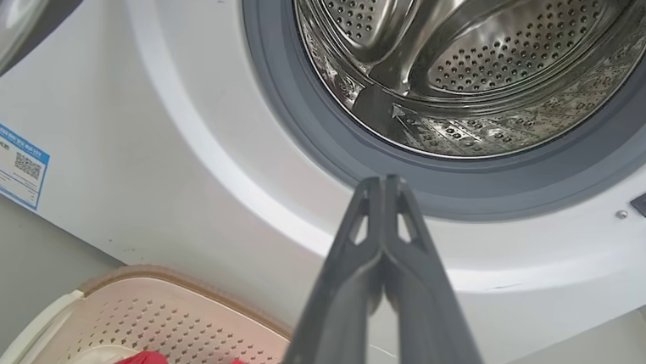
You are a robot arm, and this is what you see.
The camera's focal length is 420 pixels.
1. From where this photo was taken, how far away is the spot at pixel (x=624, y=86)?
about 12.6 in
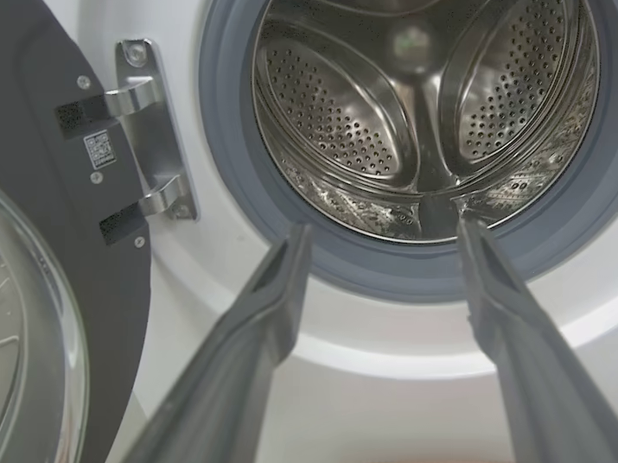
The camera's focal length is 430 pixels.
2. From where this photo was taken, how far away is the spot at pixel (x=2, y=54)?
about 9.4 in
